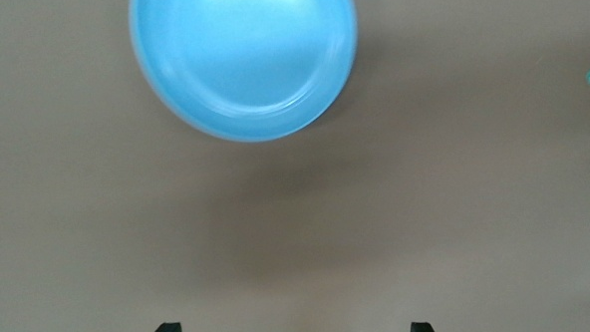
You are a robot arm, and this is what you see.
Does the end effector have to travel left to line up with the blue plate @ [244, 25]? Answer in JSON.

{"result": true}

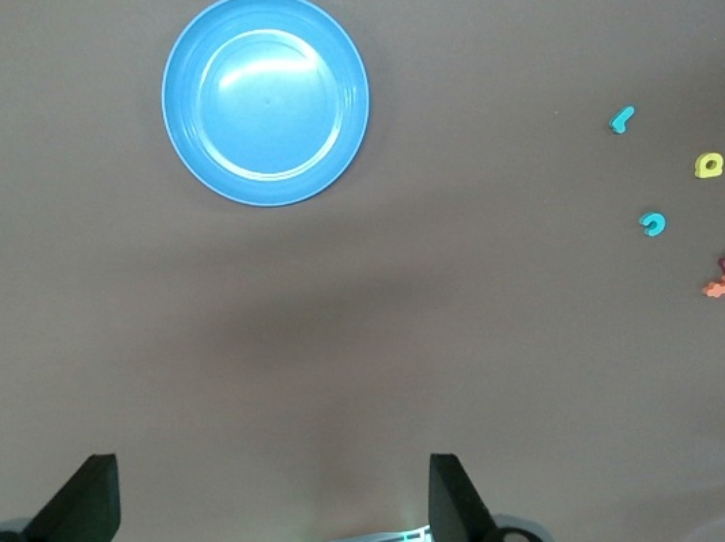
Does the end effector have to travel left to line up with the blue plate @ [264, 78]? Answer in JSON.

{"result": true}

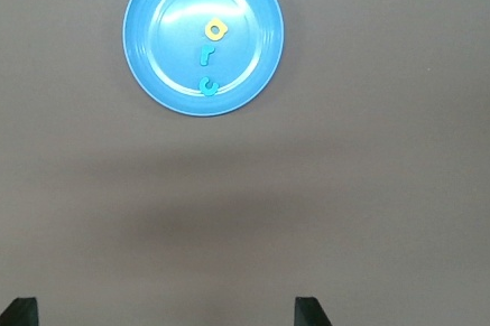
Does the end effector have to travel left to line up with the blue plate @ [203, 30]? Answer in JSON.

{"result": false}

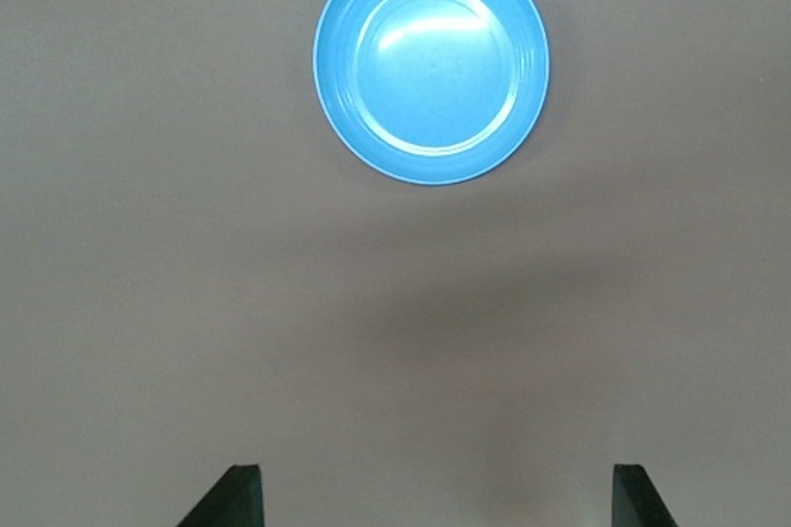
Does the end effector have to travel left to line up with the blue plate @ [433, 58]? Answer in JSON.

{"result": true}

